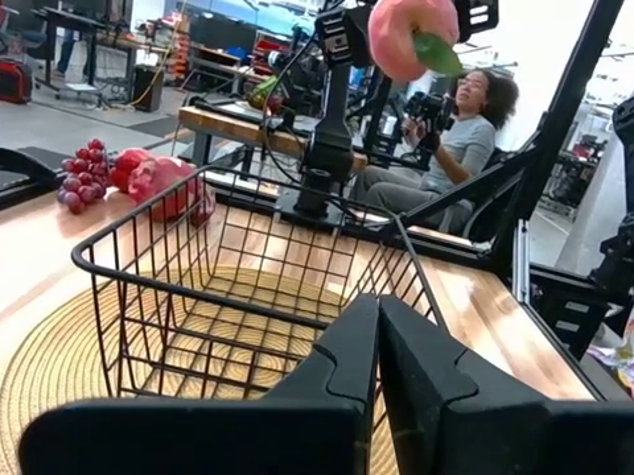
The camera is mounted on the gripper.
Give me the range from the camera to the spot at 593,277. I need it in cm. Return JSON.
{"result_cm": 79.7}
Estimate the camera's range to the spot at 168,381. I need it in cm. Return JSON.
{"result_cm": 34.5}
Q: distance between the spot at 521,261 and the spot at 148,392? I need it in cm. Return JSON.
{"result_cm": 62.3}
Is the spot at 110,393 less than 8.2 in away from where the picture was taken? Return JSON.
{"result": false}
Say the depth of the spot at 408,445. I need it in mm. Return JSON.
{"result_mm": 75}
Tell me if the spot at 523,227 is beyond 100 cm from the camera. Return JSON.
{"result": false}
